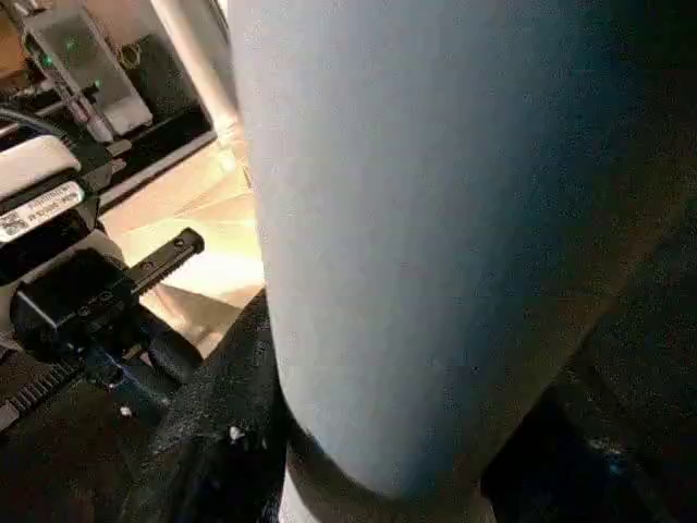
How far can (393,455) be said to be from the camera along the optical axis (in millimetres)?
67

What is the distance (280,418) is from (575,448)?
49 millimetres

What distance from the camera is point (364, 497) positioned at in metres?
0.08

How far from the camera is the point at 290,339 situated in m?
0.06

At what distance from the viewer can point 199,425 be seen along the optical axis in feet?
0.22

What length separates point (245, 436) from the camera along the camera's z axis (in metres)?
0.07

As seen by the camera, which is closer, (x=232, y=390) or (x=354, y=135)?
(x=354, y=135)

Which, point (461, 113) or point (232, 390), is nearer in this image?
point (461, 113)

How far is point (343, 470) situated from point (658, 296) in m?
0.15

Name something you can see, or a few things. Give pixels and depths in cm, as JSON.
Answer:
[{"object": "leg", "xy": [436, 218], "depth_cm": 4.2}]

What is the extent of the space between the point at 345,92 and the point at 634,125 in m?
0.03

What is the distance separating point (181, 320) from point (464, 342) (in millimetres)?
295

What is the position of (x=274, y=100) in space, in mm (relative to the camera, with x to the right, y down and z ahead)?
(-7, -16, 43)

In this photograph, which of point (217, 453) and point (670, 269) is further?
point (670, 269)

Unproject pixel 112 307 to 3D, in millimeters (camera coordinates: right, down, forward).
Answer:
(-115, 20, 207)

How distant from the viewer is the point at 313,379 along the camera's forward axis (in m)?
0.06

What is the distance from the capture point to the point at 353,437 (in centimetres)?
6.6

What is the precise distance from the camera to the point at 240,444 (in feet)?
0.22
